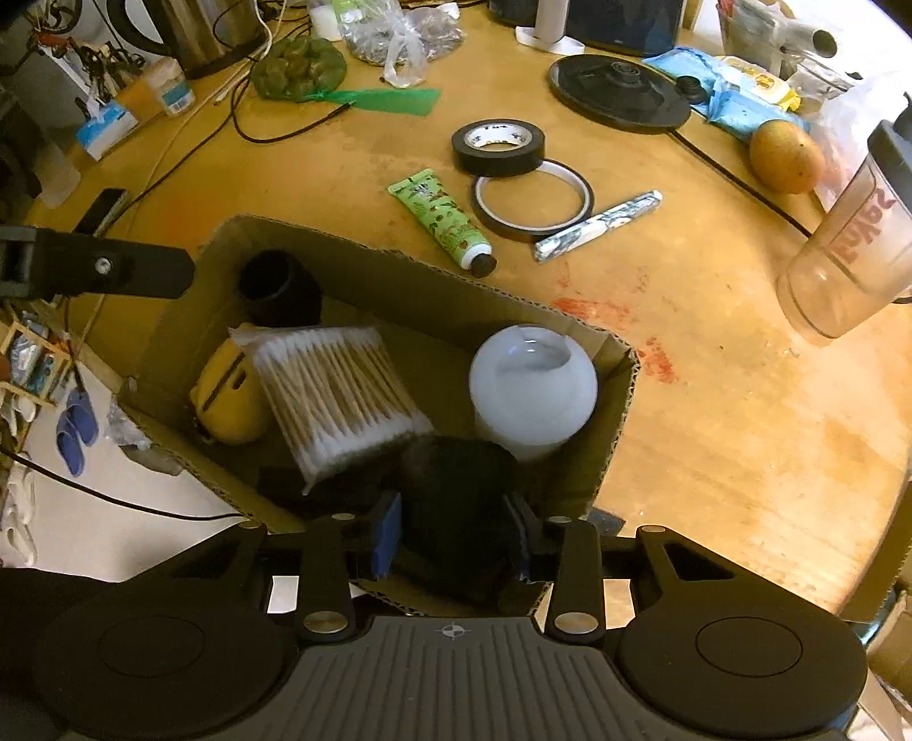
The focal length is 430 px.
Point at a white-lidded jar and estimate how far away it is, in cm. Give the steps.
Pixel: (532, 386)
Edges: (476, 352), (583, 425)
Apparent size = √((583 − 476)² + (425 − 352)²) = 130 px
Real size ≈ 5.5 cm
Distance from the camera = focal length × real size ÷ apparent size = 430 × 5.5 ÷ 130 = 18.2 cm
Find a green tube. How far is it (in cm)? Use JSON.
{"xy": [442, 219], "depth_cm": 26.5}
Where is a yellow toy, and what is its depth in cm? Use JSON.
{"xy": [228, 398], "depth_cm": 20.7}
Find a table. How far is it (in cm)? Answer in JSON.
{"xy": [741, 398], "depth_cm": 23.5}
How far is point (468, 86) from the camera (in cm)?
35.0
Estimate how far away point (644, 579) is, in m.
0.076
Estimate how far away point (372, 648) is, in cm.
4.9
